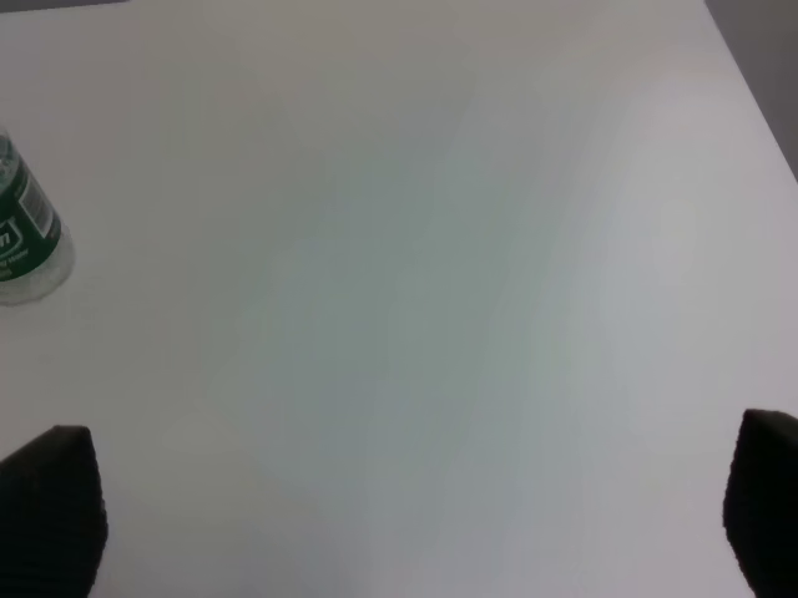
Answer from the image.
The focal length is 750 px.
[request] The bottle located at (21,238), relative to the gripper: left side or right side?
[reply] Left
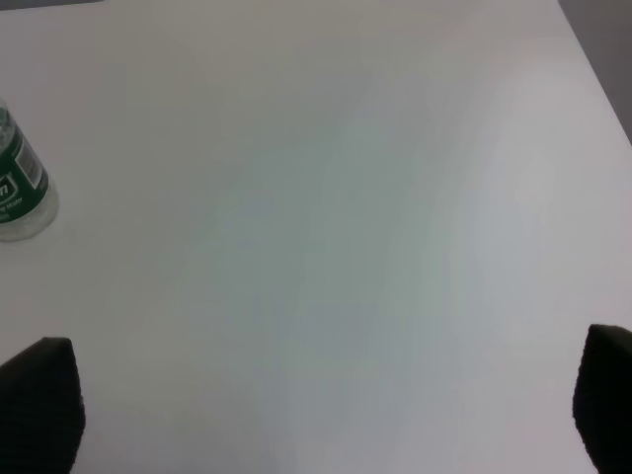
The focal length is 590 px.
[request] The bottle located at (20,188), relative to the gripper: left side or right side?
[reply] Left
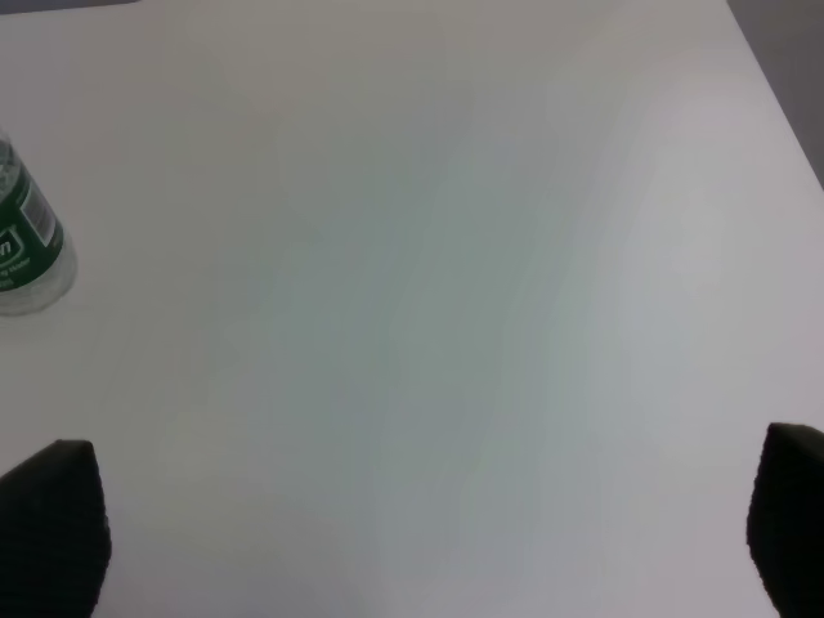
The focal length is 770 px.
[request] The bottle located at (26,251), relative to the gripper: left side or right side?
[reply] Left
